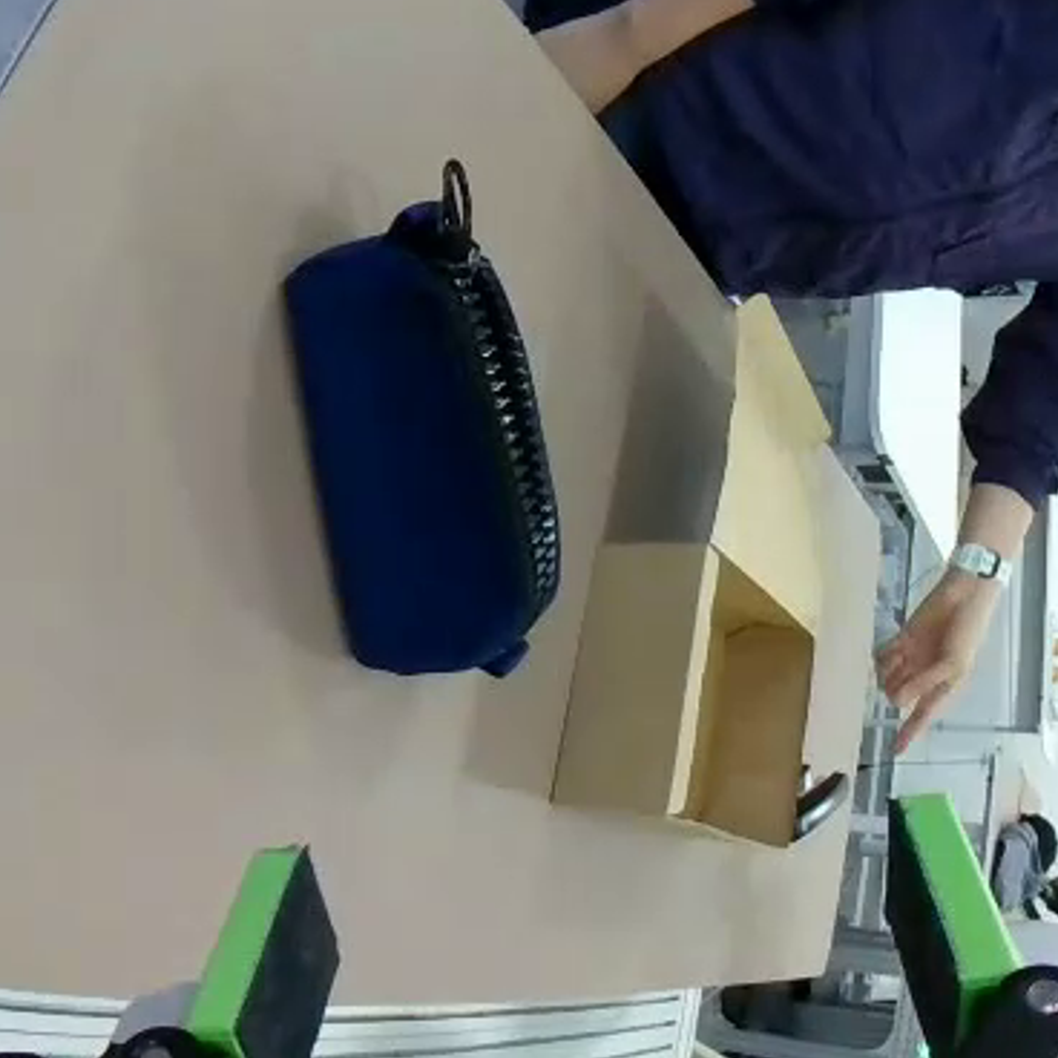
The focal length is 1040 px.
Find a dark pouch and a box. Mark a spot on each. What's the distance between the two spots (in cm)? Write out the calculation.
Dark pouch: pixel (418, 392), depth ≈ 45.4 cm
Box: pixel (691, 613), depth ≈ 66.5 cm
Offset across the image ≈ 18.0 cm
Depth offset = 66.5 − 45.4 = 21.1 cm
Total distance = √(offset across the image² + depth offset²) = √(18.0² + 21.1²) = 27.7 cm
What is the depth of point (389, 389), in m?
0.46
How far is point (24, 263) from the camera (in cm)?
34.5
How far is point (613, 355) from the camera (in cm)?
73.6
